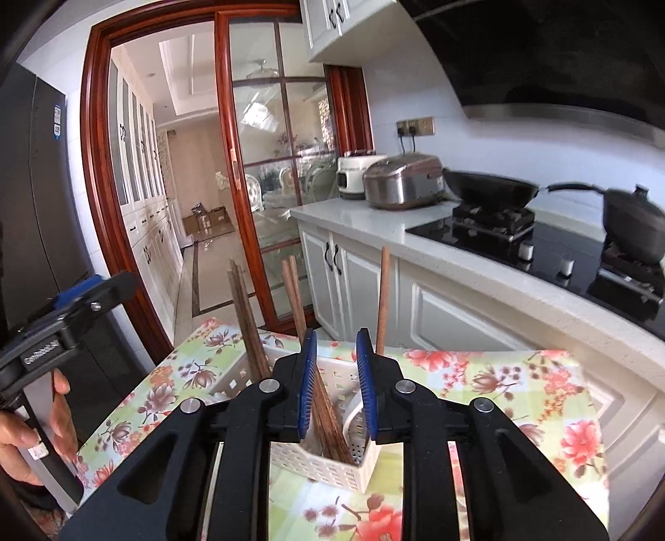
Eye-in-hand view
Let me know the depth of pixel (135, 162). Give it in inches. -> Approximately 61.0 inches.
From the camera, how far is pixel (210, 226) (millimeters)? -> 5074 millimeters from the camera.
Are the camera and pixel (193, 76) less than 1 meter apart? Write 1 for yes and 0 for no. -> 0
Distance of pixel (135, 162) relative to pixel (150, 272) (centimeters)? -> Best guess: 101.3 centimeters.
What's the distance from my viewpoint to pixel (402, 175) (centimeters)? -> Close to 88.4 centimeters.
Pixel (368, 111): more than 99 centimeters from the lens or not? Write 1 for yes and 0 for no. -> 1
